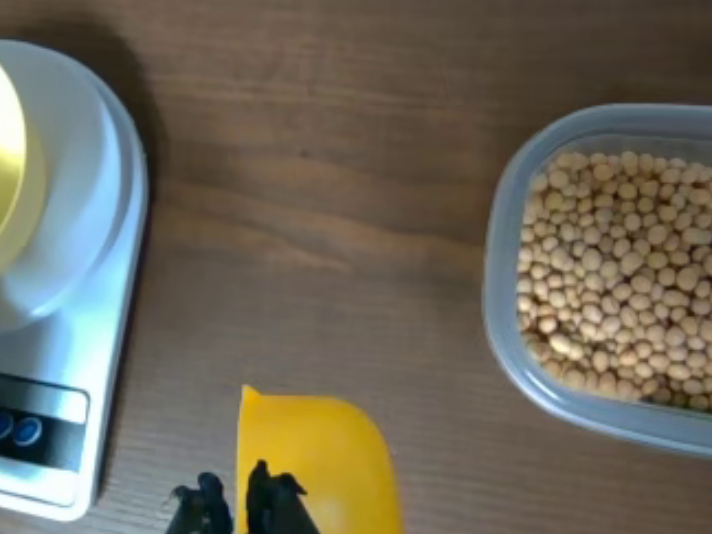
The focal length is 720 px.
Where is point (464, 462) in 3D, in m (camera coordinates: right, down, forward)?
(0.047, 0.087, 0.329)

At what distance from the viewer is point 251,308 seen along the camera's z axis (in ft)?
1.11

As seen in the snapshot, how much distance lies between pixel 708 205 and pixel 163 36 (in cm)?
25.6

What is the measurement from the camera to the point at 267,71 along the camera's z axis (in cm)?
35.8

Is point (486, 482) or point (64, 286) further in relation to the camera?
point (486, 482)

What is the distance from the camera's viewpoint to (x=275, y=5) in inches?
14.32

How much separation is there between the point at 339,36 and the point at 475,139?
84 millimetres

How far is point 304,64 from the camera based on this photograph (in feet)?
1.18

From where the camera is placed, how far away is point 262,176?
34.8 centimetres

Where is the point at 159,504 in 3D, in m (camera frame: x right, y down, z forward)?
(-0.092, 0.111, 0.321)

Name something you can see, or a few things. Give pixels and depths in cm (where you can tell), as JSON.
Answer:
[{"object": "scale", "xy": [86, 174], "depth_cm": 30.7}, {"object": "empty yellow scoop", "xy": [326, 493]}, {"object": "clear plastic container", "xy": [517, 370]}]

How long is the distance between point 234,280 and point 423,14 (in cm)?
16.0

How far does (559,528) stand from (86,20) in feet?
1.10

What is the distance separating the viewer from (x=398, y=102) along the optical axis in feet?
1.17

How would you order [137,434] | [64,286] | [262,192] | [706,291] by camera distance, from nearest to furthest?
[706,291], [64,286], [137,434], [262,192]

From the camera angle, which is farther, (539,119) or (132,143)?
(539,119)

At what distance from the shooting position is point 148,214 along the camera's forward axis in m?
0.34

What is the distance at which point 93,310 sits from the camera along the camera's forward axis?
314 millimetres
